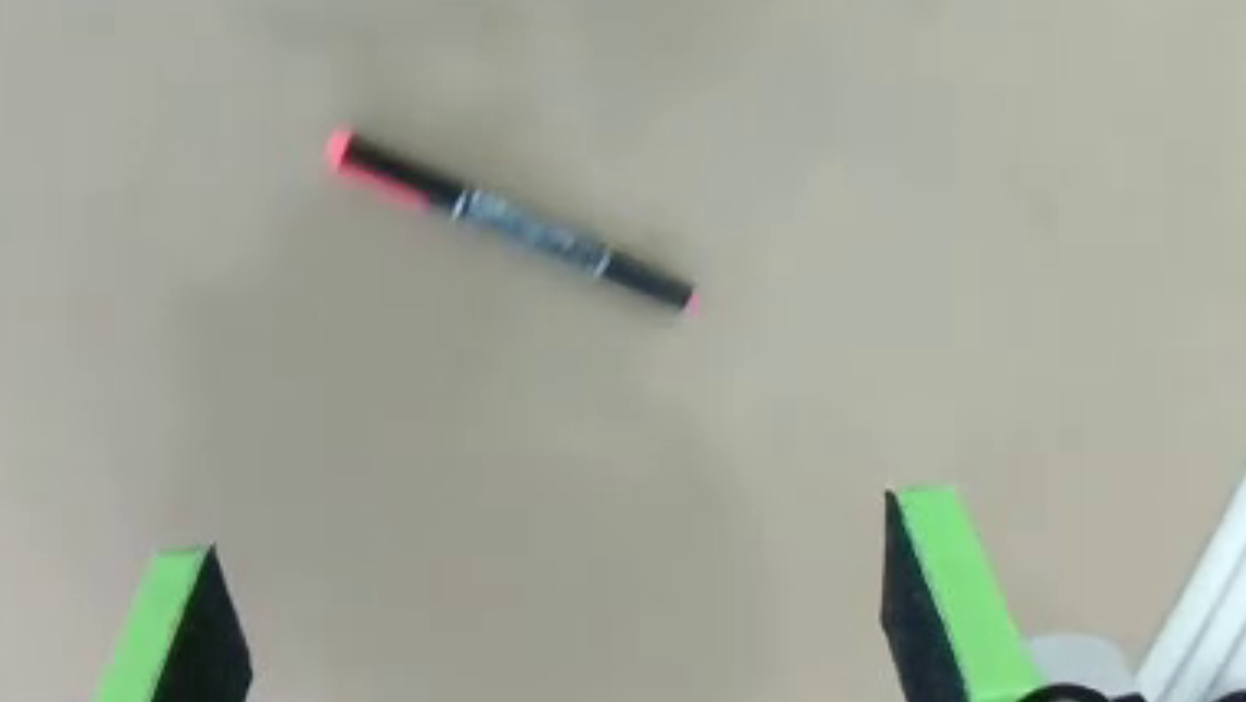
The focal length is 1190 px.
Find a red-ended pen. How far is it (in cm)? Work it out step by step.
Position in the image: (408, 182)
Edge pixels: (330, 147), (691, 303)
Size in pixels = √((691 − 330)² + (303 − 147)²) = 393 px
Real size ≈ 13.4 cm
Distance from the camera = focal length × real size ÷ size in pixels = 1190 × 13.4 ÷ 393 = 40.6 cm
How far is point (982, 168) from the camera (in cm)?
41.4
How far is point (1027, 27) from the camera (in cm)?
41.2
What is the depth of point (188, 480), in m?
0.409
